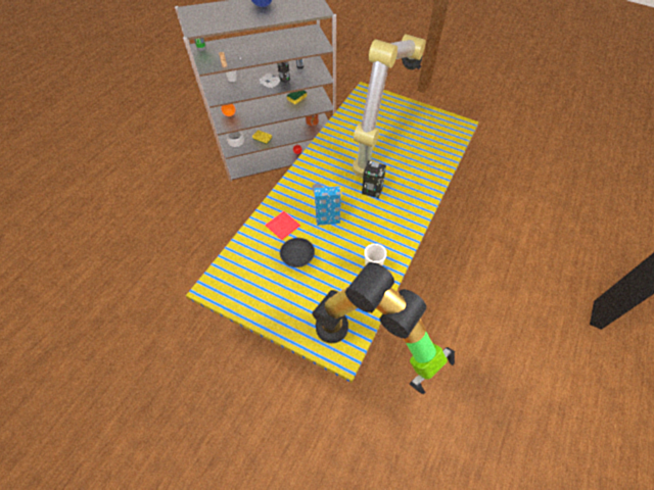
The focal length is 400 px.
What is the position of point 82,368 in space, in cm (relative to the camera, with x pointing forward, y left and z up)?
(203.1, 115.8, -58.7)

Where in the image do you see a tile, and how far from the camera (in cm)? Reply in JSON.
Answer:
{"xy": [282, 225], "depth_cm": 155.6}

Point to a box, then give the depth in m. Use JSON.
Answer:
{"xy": [327, 205], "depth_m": 1.464}

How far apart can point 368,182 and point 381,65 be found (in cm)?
41.8

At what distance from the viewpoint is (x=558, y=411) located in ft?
6.035

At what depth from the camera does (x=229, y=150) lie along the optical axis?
2.544 meters

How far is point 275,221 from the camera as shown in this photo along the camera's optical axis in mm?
1567

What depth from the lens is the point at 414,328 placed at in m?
0.957

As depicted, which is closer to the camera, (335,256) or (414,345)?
(414,345)

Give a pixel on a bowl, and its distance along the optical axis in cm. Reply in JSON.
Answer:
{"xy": [296, 252], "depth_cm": 149.0}

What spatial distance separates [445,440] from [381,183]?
1.192 meters

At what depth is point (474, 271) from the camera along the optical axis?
226.7 cm

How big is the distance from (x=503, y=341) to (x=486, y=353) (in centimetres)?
11.8

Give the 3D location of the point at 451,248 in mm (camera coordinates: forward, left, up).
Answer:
(2354, -742, -21)

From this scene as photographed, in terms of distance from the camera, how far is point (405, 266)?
145.1 centimetres

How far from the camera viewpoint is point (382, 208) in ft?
5.247

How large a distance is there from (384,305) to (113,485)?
5.132ft

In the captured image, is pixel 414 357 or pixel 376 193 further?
pixel 376 193

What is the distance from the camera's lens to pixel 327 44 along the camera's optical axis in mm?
2185

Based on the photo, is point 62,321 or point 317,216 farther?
point 62,321
